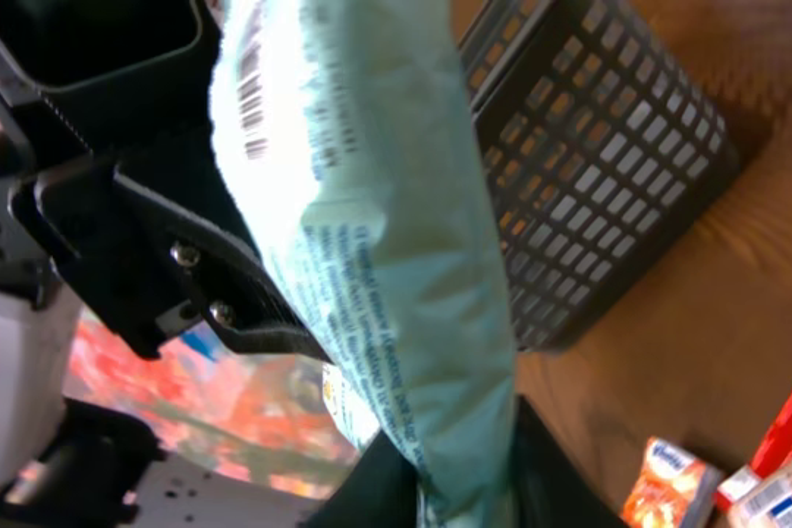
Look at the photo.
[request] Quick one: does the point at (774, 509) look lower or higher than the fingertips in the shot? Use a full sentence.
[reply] In the shot, the point at (774, 509) appears lower than the fingertips.
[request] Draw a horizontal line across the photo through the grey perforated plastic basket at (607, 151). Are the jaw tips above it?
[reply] No.
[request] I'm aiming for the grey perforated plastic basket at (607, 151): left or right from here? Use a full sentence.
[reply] In the photo, the grey perforated plastic basket at (607, 151) is found to the right of the gripper.
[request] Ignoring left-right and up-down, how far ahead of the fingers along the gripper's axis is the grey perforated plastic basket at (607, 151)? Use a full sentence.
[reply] In the gripper's forward direction, the gap from the tips to the grey perforated plastic basket at (607, 151) measures 380 mm.
